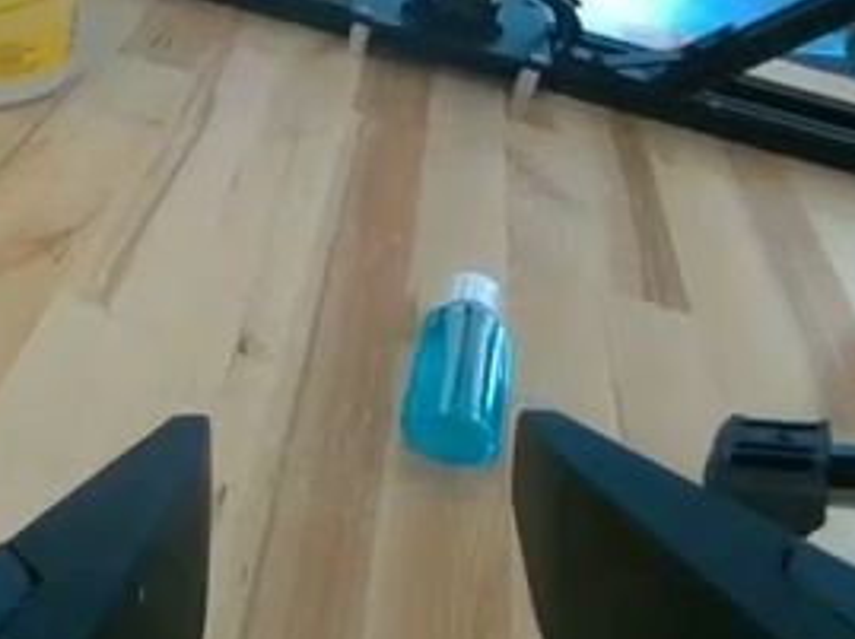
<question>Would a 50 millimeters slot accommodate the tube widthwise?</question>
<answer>Yes</answer>
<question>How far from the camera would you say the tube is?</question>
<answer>371 millimeters</answer>
